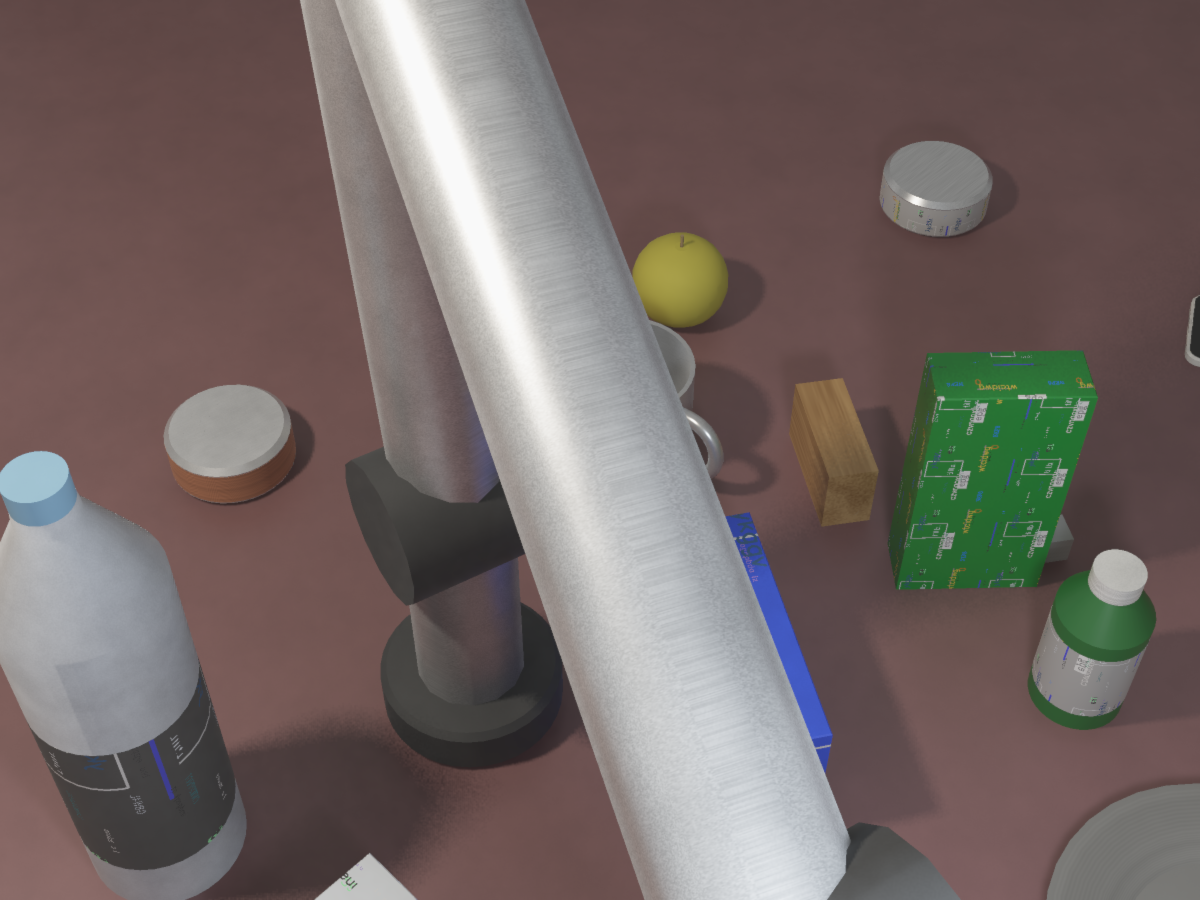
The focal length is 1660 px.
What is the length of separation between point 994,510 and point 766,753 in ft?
1.889

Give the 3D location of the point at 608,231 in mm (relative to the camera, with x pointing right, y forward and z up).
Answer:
(3, 544, 72)

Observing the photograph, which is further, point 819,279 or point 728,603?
point 819,279

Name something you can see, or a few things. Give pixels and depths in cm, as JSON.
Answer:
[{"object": "bottle", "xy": [113, 688], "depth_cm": 77.4}]

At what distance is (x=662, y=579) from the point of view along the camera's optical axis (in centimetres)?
48.8

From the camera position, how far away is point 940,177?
51.13 inches

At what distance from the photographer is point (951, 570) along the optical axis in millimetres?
1057

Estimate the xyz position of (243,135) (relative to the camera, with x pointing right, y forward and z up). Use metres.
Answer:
(-0.298, 1.389, 0.263)

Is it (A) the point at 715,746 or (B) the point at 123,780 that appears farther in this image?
(B) the point at 123,780

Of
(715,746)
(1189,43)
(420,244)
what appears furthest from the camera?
(1189,43)

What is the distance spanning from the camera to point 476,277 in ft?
1.726

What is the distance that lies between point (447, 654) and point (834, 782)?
0.792 feet

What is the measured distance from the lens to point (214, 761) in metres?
0.878

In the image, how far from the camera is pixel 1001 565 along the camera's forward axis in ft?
3.460

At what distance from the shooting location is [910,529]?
40.36 inches

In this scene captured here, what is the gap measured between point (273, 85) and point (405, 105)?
0.935 meters

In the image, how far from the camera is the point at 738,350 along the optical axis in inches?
47.98

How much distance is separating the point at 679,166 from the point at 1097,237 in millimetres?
337
